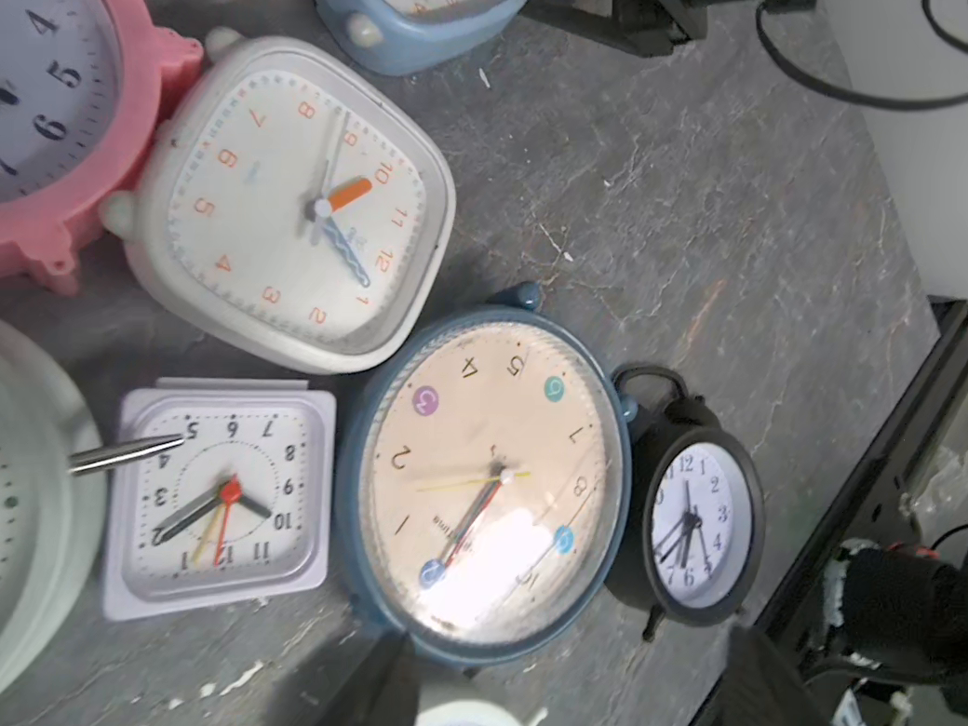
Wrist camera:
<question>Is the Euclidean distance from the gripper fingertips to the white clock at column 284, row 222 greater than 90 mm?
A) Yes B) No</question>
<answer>A)</answer>
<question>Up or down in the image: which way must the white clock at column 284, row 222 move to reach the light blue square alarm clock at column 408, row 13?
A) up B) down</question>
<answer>A)</answer>
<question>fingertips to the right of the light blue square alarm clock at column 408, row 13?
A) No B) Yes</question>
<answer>B)</answer>
